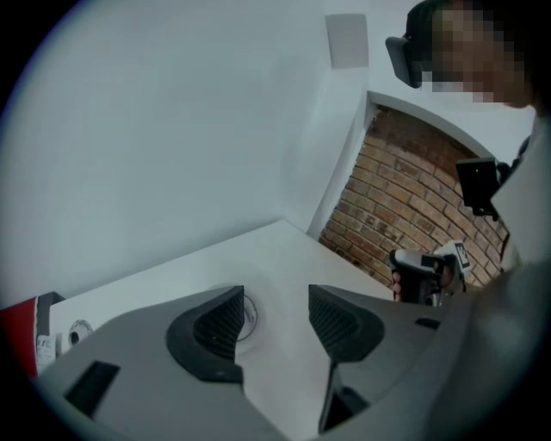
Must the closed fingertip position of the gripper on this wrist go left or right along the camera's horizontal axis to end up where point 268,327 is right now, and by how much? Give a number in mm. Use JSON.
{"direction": "left", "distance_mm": 27}

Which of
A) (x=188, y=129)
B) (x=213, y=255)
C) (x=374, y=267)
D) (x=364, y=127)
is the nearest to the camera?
(x=188, y=129)

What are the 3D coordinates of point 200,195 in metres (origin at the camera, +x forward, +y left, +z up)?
(0.309, 0.203, 0.069)

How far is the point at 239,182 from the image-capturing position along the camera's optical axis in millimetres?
379

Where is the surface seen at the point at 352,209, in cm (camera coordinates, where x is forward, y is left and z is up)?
(61.6, -39.0, 6.5)

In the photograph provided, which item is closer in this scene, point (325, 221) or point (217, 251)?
point (217, 251)

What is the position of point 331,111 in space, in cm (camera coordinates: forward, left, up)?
(39.8, -21.6, 43.8)

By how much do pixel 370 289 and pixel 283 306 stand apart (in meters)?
0.34

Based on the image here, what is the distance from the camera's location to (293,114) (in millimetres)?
368

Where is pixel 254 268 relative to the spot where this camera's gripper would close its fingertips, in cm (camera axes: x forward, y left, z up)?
(24.4, 7.3, -7.8)

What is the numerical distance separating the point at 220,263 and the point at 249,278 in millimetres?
92

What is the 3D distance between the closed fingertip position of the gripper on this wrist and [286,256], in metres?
0.32

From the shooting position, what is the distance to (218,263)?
33.4 cm

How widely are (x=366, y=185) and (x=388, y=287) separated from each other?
568mm

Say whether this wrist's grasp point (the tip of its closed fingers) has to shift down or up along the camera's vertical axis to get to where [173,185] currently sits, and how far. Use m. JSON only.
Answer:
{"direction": "up", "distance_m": 0.137}

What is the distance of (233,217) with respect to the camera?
43.6 cm

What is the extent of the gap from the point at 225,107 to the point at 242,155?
5.23 inches

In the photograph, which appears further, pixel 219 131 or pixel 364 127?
pixel 364 127

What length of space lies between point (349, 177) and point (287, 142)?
1.238 feet

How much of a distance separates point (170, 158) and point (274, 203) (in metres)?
0.41

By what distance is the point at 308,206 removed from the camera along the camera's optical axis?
0.54 m

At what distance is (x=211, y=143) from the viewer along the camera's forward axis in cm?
25.8

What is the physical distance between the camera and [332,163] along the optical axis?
0.45m

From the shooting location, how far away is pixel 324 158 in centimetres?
46.0

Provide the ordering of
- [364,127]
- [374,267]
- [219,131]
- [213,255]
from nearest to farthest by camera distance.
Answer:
[219,131] < [213,255] < [364,127] < [374,267]

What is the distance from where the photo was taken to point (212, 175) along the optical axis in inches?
11.99

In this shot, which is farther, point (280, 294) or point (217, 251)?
point (217, 251)
